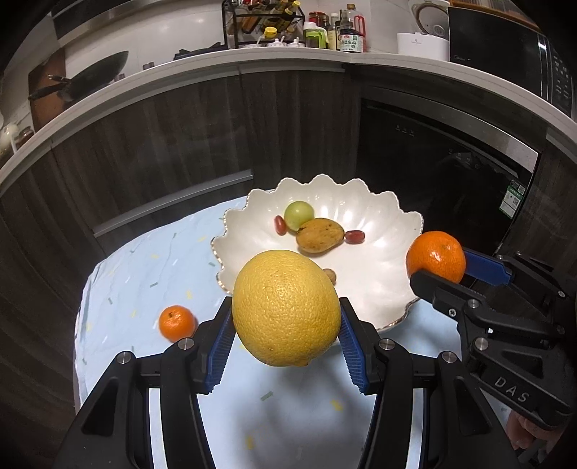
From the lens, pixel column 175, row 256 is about 13.6 in away.
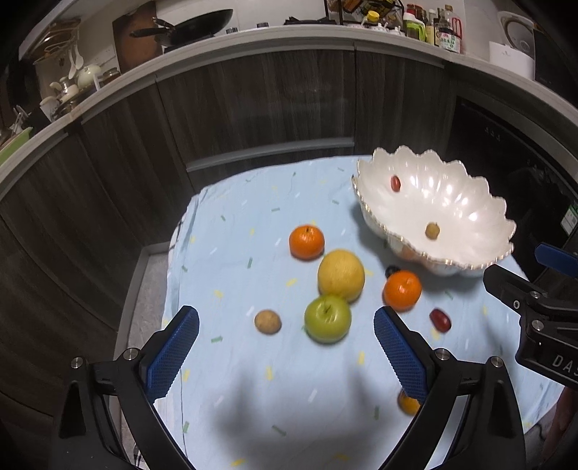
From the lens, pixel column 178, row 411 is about 6.6 in away.
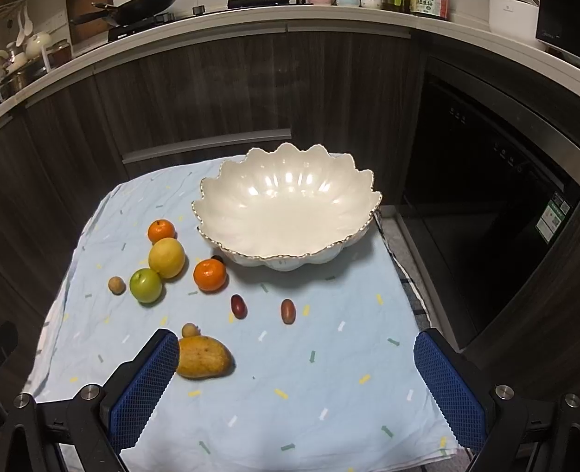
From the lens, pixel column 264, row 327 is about 13.4 in away.
